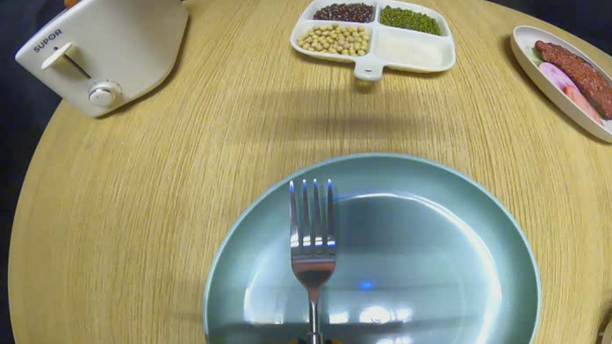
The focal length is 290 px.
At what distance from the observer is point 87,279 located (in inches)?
7.77

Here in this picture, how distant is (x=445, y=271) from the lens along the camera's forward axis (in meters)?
0.161

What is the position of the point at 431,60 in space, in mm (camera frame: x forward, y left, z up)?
(245, -118, 131)

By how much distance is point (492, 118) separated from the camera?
220 mm

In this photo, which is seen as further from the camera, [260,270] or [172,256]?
[172,256]

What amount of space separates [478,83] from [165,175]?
31.2cm

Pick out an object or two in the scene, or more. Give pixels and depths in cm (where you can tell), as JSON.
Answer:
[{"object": "steel fork", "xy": [313, 250], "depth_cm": 15.2}, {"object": "round wooden table", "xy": [125, 233], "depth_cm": 21.3}, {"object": "white toaster", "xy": [108, 39]}, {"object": "pale blue plate", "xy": [450, 295], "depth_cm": 15.4}]

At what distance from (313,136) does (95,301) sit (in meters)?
0.262

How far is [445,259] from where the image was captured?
0.541 feet

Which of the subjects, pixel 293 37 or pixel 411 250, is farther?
pixel 293 37

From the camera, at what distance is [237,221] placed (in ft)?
0.548

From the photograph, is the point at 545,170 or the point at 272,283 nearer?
the point at 272,283

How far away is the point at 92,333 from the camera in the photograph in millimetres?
172

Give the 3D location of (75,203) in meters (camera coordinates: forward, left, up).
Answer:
(0.238, 0.250, -0.022)

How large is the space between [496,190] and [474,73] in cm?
15.1

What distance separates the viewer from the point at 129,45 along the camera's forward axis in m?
0.215

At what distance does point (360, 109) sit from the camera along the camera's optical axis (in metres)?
0.239

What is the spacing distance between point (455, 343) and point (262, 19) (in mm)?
441
